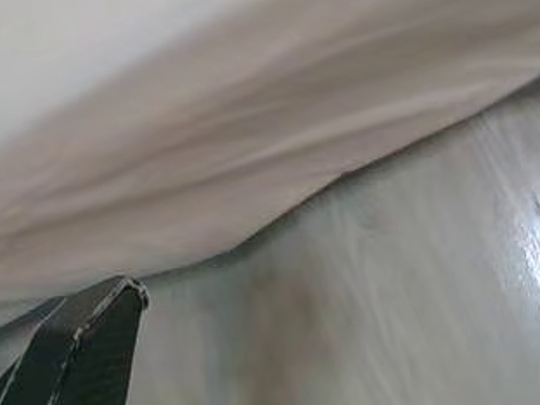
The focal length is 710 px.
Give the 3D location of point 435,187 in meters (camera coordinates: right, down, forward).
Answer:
(0.152, -0.014, 0.643)

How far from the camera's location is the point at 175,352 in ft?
2.312

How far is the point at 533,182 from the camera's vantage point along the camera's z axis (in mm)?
616

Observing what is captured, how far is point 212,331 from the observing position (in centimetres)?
69.6

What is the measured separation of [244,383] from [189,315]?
0.089m

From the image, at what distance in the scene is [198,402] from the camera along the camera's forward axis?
2.249 feet

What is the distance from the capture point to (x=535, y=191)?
61.4 cm

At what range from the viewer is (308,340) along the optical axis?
0.658 m

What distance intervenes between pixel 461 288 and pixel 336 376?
0.139 m

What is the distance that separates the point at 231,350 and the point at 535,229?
30.5cm

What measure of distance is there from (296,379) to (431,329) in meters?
0.134

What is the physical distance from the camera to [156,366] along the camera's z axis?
70.9 cm

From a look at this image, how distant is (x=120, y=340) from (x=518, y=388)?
1.830 ft

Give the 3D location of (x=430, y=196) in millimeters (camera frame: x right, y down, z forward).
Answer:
(147, -6, 643)

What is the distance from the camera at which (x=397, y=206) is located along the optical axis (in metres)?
0.651

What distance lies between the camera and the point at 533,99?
0.633 m

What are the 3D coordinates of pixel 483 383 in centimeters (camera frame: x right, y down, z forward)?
(18.4, 15.6, 59.8)
